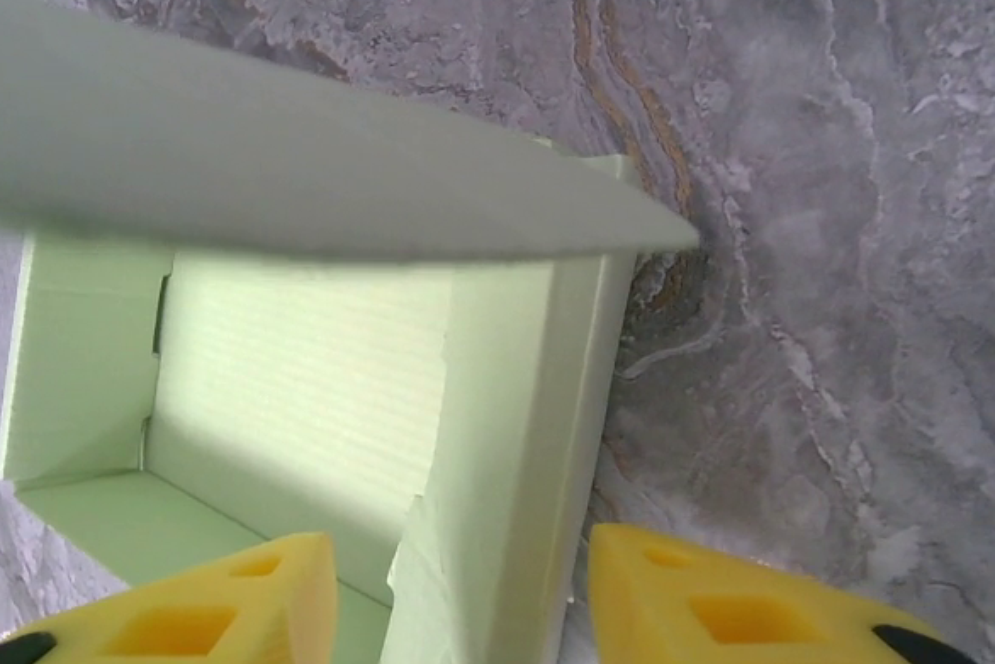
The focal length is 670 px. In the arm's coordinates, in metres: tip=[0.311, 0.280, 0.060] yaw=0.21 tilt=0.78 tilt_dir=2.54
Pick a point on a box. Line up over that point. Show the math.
Box: at (207, 405)
Where the gripper would land: (488, 547)
Offset right in the picture ≈ -0.116 m
Offset up in the picture ≈ 0.019 m
Picture right, in the arm's axes = (cos(yaw), sin(yaw)) = (cos(0.21), sin(0.21)) = (0.978, 0.208)
Picture up, in the arm's axes = (-sin(yaw), cos(yaw)) = (-0.208, 0.978)
Move = offset right · picture right + offset up · picture up = -0.116 · (0.978, 0.208) + 0.019 · (-0.208, 0.978) = (-0.117, -0.006) m
Target = tip + move = (0.311, 0.280) + (-0.117, -0.006) = (0.194, 0.274) m
Distance to move = √((-0.117)² + (-0.006)²) = 0.117 m
Lined up before the move (within 0.02 m)? 0.117 ≥ 0.02, so no
